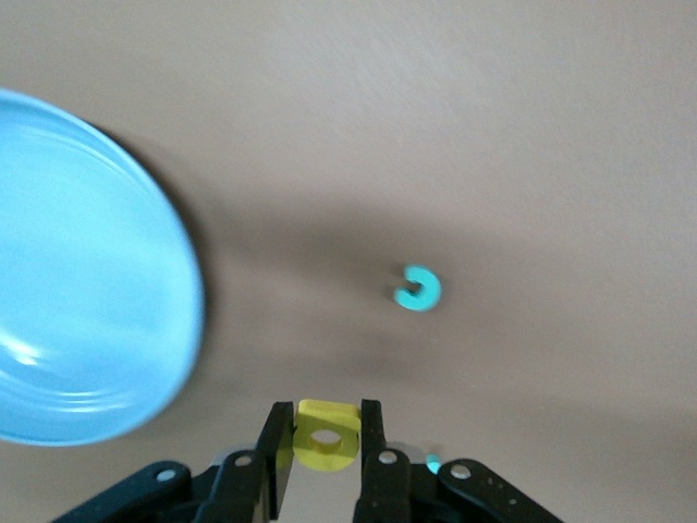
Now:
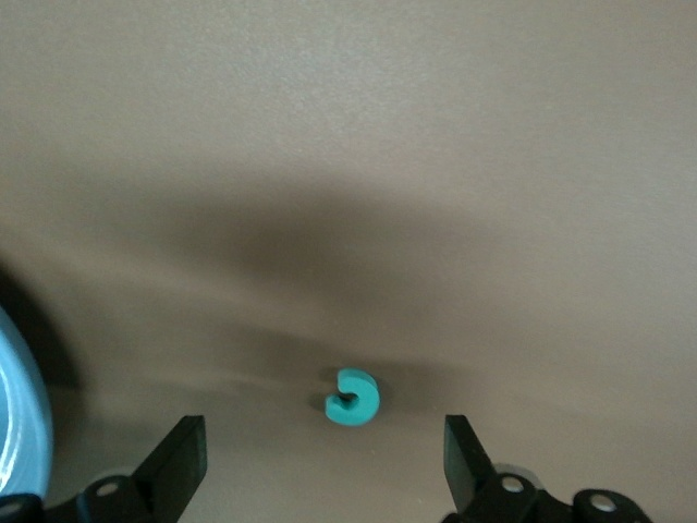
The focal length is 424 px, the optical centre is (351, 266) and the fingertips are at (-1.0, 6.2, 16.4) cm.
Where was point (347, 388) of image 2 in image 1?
[414, 278]
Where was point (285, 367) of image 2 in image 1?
[364, 261]
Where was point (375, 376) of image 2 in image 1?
[436, 272]
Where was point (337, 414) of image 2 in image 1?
[405, 299]
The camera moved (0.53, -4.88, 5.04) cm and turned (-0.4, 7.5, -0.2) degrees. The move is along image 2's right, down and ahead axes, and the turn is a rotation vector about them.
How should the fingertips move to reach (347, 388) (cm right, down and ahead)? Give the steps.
Same point in image 1: (414, 278)
Lens distortion: small
Without the rotation = (414, 278) rotated by (0.4, -7.5, 0.2) degrees = (358, 275)
Shift in y = 275 - 388 = -113 px
Pixels from centre = 275 - 266 = 9 px
Depth = (focal length * move down - pixels from centre * move ahead) / shift = (424 * (-4.88) - 9 * 5.04) / (-113) = (-2069.12 - 45.36) / (-113) = -2114.48 / (-113) = 18.7 cm
Right of the camera = (x - centre x) * depth / focal length = (347 - 351) * 18.7 / 424 = -0.2 cm
Down from the camera = (y - centre y) * depth / focal length = (388 - 266) * 18.7 / 424 = 5.4 cm
Offset = (right, down, depth) - fingertips = (-0.2, 5.4, 18.7) - (-1.0, 6.2, 16.4) = (0.8, -0.8, 2.3) cm
Is that point where the fingertips would close? no
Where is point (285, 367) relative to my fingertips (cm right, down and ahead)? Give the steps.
Same point in image 1: (364, 261)
Lens distortion: small
Without the rotation = (364, 261) rotated by (0.4, -7.5, 0.2) degrees = (308, 258)
Shift in y = 258 - 367 = -109 px
Pixels from centre = 258 - 266 = -8 px
Depth = (focal length * move down - pixels from centre * move ahead) / shift = (424 * (-4.88) - (-8) * 5.04) / (-109) = (-2069.12 - (-40.32)) / (-109) = -2028.8 / (-109) = 18.6 cm
Right of the camera = (x - centre x) * depth / focal length = (285 - 351) * 18.6 / 424 = -2.9 cm
Down from the camera = (y - centre y) * depth / focal length = (367 - 266) * 18.6 / 424 = 4.4 cm
Offset = (right, down, depth) - fingertips = (-2.9, 4.4, 18.6) - (-1.0, 6.2, 16.4) = (-1.9, -1.8, 2.2) cm
Is that point where the fingertips would close? no
